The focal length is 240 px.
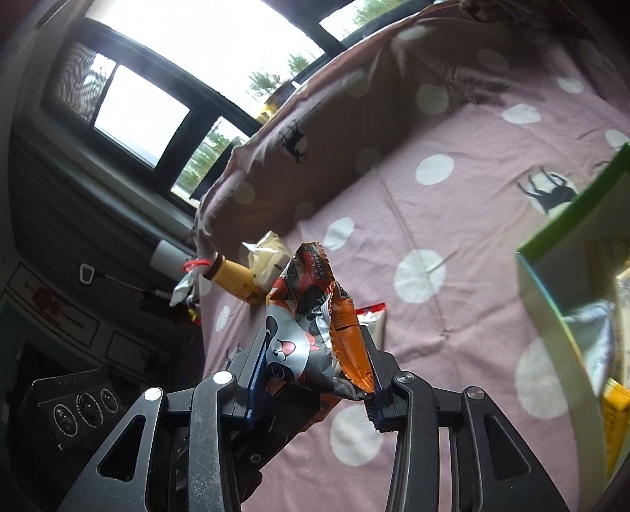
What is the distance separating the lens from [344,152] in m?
0.491

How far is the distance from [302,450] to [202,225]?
68.1 cm

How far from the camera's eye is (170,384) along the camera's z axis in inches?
71.28

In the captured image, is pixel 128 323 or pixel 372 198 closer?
pixel 372 198

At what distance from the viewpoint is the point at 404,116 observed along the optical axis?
0.397 meters

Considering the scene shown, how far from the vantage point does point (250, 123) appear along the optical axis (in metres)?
1.020

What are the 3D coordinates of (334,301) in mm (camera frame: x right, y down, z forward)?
(9, 14, 106)

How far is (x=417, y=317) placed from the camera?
238 mm

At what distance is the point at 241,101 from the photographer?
0.980m

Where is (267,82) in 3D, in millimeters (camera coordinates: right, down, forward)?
(-231, -946, 945)

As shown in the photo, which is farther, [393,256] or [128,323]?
[128,323]

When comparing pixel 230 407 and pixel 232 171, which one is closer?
pixel 230 407

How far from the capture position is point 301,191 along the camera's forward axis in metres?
0.566

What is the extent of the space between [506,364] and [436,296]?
0.107 meters

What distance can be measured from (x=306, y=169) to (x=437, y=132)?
1.001 ft

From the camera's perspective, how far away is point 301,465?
0.226 metres

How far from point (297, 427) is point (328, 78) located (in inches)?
24.58

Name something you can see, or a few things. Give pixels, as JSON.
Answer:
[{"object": "green box", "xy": [551, 244]}]
